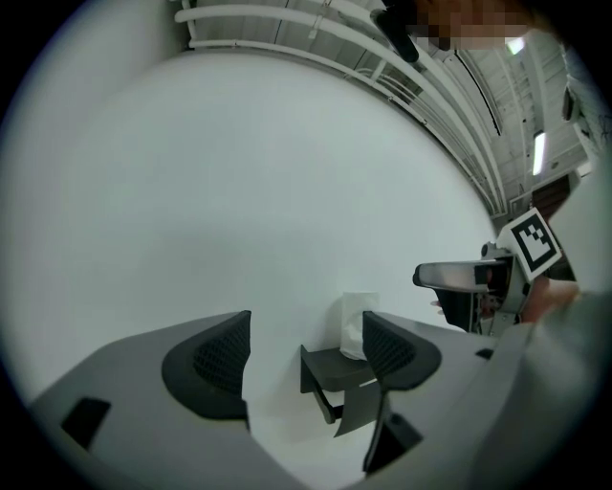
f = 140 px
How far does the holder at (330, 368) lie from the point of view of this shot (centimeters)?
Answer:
15.4 centimeters.
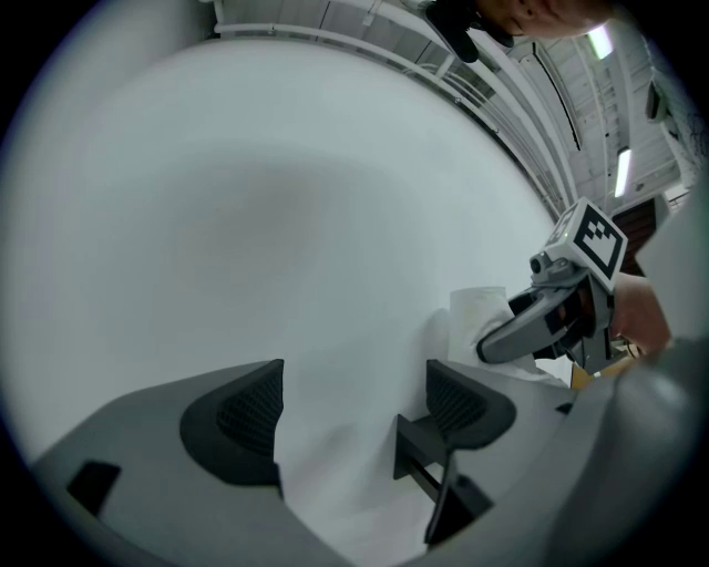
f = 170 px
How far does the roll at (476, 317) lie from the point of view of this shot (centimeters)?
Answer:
13.3 centimeters.
